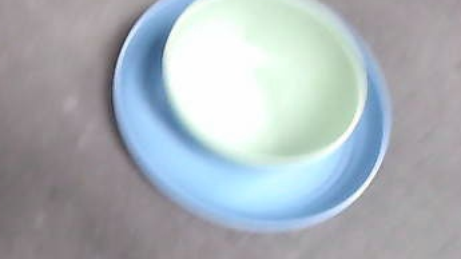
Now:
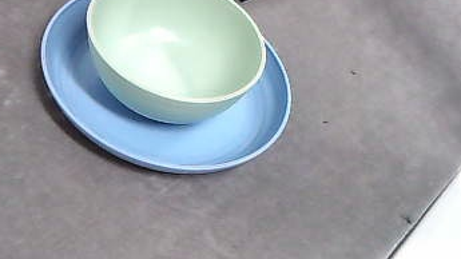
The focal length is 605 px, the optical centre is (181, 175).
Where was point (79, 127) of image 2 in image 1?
[159, 177]
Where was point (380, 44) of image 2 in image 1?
out of view
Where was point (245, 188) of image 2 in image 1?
[332, 229]
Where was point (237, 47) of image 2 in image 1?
[331, 63]
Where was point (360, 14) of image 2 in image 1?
out of view
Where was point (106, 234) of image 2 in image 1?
out of view
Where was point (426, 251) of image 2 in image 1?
out of view
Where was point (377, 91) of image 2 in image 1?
out of view
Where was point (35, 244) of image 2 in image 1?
out of view
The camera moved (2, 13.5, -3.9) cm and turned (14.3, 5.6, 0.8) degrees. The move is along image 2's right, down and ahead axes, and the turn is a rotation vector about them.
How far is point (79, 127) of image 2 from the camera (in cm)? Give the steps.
In image 1: (159, 177)
Lens distortion: small
With the camera's turn undone = (159, 177) rotated by (-14.3, -5.6, -0.8) degrees = (98, 333)
Parallax in y = 333 - 127 = 206 px
Pixels from centre = 333 - 175 = 158 px
Depth = (focal length * move down - pixels from centre * move ahead) / parallax = (605 * 13.5 - 158 * (-3.9)) / 206 = (8167.5 - (-616.2)) / 206 = 8783.7 / 206 = 42.6 cm
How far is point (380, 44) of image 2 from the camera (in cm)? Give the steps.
In image 1: out of view, so can't triangulate
Depth: about 61.6 cm
